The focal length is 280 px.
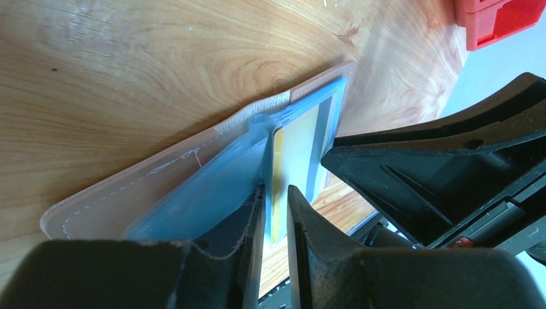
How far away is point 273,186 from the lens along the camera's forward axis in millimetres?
150

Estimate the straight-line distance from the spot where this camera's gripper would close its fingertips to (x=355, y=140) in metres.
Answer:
0.07

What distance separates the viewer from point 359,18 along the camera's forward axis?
0.17 m

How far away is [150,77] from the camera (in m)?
0.08

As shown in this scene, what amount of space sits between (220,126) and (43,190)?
0.192 feet

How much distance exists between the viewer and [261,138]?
13.2 cm

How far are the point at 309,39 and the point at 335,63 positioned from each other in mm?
34

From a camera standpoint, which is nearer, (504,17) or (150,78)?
(150,78)

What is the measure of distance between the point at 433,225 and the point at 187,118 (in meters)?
0.15

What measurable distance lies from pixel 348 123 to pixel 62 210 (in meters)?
0.18

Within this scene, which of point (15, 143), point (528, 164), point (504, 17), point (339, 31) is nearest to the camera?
point (15, 143)

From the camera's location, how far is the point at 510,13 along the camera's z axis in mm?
319

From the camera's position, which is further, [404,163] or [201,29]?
[404,163]

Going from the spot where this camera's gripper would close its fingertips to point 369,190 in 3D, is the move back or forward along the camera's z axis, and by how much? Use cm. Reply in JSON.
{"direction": "forward", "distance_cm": 2.5}

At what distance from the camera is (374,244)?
40.9 centimetres

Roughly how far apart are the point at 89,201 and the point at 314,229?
0.227 ft

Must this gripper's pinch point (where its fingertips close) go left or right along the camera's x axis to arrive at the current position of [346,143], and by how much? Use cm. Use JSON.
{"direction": "right", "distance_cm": 4.6}

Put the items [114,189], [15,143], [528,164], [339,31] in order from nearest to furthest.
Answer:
[15,143], [114,189], [528,164], [339,31]

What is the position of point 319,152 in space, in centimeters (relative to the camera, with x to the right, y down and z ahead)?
(2.6, -0.3, 17.7)

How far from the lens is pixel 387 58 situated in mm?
225

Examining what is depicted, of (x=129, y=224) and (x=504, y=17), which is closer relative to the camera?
(x=129, y=224)

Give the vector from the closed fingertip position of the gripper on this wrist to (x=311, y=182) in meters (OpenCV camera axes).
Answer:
(0.024, 0.000, 0.040)

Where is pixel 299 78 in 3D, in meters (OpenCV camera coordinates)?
(0.011, -0.040, 0.143)

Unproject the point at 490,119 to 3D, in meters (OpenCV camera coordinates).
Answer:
(0.116, -0.021, 0.150)

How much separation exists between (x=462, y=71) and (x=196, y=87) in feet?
2.20

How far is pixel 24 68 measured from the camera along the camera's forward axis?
0.202 ft

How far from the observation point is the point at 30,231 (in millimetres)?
76
